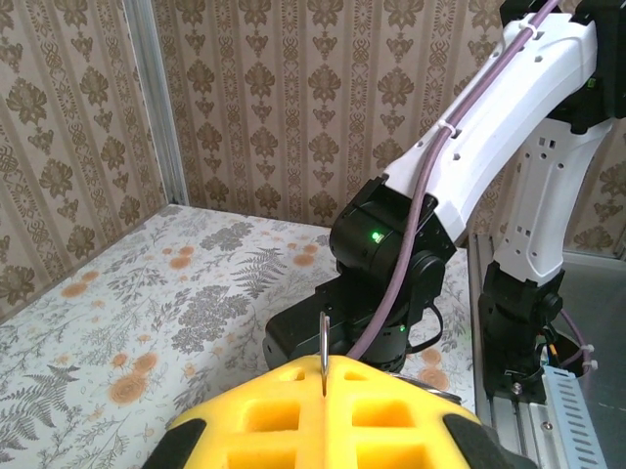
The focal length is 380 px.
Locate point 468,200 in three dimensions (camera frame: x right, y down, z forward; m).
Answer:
(0.113, -0.025, 0.282)

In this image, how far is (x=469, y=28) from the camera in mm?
638

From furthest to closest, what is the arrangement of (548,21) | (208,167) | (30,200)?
(208,167) > (30,200) > (548,21)

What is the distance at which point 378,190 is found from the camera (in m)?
0.296

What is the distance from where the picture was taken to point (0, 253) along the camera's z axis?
24.18 inches

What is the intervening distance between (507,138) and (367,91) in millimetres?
501

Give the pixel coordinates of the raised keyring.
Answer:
(323, 337)

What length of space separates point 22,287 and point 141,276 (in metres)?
0.196

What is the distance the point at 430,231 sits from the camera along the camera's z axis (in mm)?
264

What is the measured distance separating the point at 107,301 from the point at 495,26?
796mm

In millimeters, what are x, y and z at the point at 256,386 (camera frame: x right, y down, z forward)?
(-12, 30, 75)

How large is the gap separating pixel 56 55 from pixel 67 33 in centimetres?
4.7

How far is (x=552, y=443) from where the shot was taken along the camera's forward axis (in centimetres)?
43.1

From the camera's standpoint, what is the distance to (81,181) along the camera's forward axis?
73.9cm

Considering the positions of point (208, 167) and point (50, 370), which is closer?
point (50, 370)

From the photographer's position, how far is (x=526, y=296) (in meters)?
0.460

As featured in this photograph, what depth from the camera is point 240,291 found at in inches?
26.04

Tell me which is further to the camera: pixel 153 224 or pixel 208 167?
pixel 208 167
